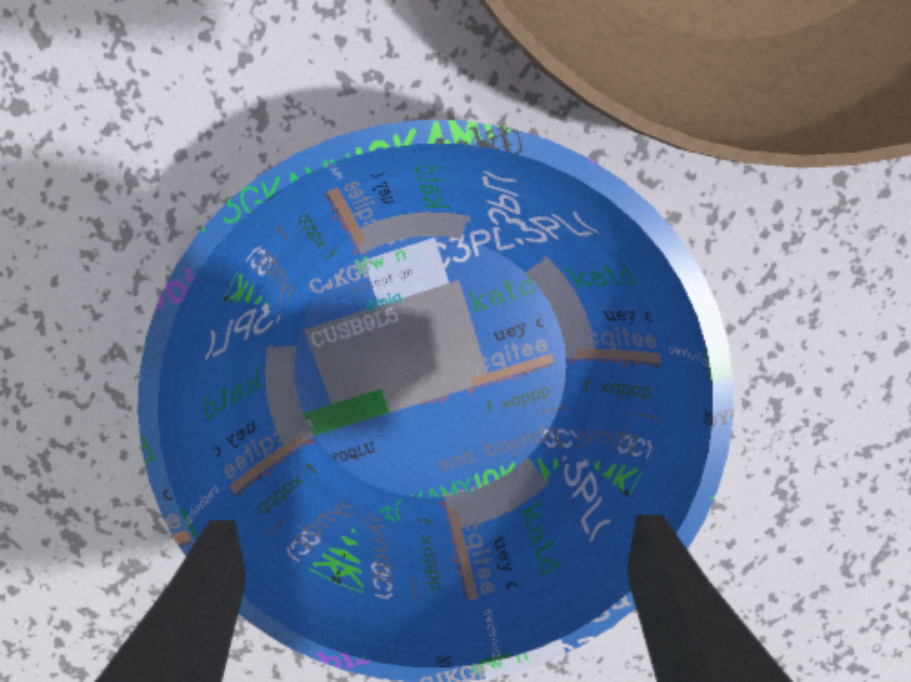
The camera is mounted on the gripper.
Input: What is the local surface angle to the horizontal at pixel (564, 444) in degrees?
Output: 50
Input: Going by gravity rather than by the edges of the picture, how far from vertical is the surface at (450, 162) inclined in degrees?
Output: 19
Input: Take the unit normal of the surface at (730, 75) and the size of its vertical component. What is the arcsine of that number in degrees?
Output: 50
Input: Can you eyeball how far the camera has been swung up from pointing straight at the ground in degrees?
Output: 14
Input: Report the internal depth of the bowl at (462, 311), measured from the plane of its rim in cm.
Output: 3.6
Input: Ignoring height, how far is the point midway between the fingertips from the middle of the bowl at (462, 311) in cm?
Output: 0.6
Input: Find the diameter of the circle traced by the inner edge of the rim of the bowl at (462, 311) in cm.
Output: 9.3
